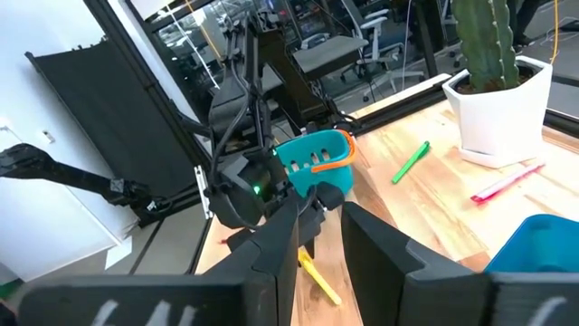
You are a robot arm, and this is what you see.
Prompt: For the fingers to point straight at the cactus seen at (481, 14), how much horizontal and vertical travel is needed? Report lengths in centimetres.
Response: 24.8 centimetres right; 10.6 centimetres up

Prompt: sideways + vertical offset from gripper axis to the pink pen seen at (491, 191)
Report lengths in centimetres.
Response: 29.0 centimetres right; 14.3 centimetres down

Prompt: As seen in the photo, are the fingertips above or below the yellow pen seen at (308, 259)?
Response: Above

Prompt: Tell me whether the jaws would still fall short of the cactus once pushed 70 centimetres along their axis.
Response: Nope

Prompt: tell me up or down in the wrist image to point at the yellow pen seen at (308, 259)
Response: Down

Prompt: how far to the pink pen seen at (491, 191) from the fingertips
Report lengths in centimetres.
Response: Roughly 44.6 centimetres

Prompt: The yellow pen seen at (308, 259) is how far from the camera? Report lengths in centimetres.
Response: Roughly 44.5 centimetres

